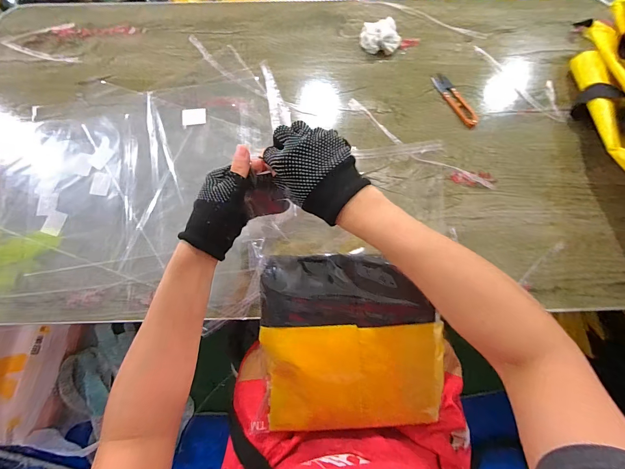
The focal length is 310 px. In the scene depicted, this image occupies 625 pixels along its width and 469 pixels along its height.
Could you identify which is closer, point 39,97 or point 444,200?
point 444,200

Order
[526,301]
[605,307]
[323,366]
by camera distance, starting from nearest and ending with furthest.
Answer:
[526,301] → [323,366] → [605,307]

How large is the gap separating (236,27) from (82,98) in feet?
1.022

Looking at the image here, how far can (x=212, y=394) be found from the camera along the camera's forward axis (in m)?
0.875

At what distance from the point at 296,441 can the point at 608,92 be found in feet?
2.443

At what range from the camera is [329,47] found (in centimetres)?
58.9

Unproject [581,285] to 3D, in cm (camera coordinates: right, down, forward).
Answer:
(41.3, 7.8, 48.1)

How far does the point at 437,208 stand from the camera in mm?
508

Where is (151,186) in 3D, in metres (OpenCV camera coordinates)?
(-0.268, -0.080, 0.522)

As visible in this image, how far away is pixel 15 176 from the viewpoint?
52.6 centimetres

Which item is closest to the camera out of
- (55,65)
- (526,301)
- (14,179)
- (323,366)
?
(526,301)

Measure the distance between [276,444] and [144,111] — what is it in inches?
23.09

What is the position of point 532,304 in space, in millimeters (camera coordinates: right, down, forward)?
(195, 62, 277)

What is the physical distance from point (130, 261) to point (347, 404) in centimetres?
38.6

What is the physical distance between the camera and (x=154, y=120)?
553 millimetres

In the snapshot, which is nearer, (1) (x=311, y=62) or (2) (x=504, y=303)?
(2) (x=504, y=303)

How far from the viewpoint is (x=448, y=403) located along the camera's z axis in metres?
0.476

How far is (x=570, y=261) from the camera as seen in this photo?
0.494 meters

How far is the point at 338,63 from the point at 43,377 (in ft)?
3.254

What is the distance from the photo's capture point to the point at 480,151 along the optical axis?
53.4cm

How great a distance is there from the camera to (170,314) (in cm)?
32.9

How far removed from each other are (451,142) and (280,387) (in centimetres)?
47.6

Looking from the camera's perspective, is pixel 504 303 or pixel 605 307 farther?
pixel 605 307
